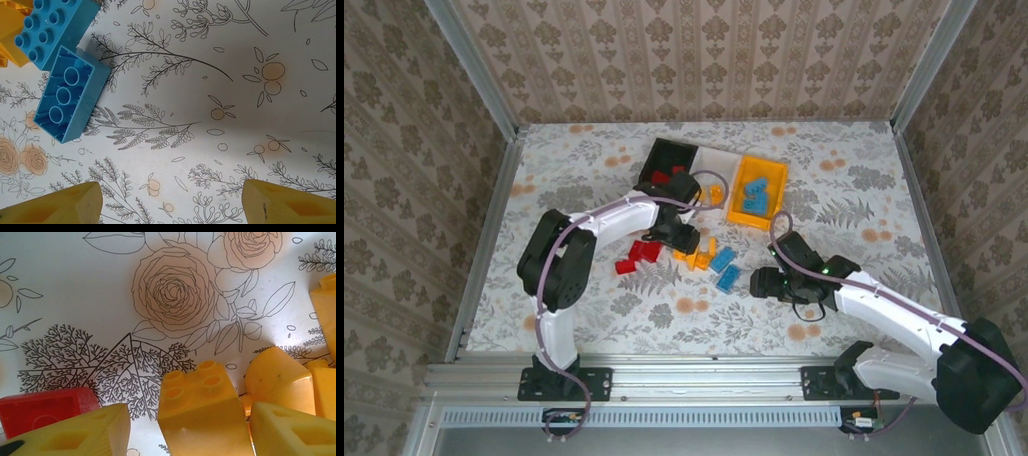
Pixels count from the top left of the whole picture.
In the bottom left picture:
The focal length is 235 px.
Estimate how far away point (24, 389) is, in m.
0.114
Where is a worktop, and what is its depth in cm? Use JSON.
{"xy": [83, 273], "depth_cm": 10.3}
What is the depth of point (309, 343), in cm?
11.6
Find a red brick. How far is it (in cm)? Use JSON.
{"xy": [44, 406], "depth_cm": 9.2}
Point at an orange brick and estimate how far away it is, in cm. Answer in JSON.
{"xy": [200, 405], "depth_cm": 8.6}
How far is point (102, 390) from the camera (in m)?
0.117
